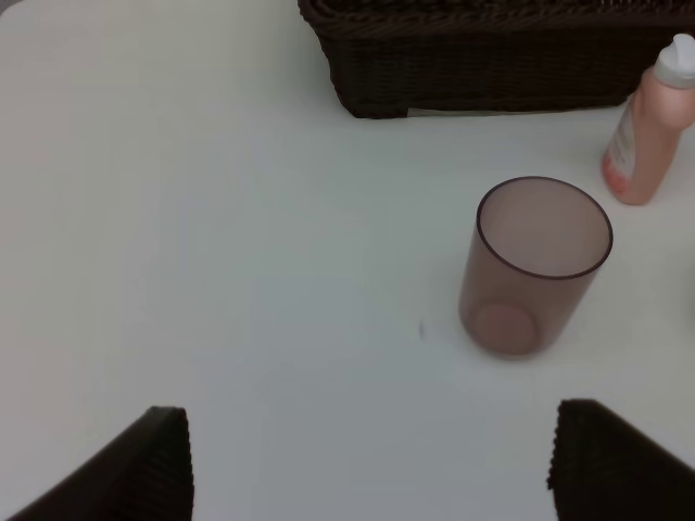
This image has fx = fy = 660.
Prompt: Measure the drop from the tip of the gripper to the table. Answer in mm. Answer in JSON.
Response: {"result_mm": 243}

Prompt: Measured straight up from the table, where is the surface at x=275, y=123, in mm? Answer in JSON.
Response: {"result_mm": 0}

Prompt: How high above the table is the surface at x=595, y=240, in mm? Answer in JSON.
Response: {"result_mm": 92}

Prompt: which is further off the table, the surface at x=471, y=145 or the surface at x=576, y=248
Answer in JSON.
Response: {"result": "surface at x=576, y=248"}

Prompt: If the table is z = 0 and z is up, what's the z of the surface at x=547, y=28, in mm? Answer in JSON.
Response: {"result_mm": 92}

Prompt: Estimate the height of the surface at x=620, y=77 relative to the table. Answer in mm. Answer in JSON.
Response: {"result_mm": 37}

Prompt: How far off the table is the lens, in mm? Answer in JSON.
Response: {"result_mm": 361}

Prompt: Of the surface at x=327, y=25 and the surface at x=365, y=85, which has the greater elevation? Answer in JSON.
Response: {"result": "surface at x=327, y=25"}

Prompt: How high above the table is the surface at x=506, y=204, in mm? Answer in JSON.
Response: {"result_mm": 88}

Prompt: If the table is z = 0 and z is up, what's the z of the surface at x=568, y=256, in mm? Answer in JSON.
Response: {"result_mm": 69}

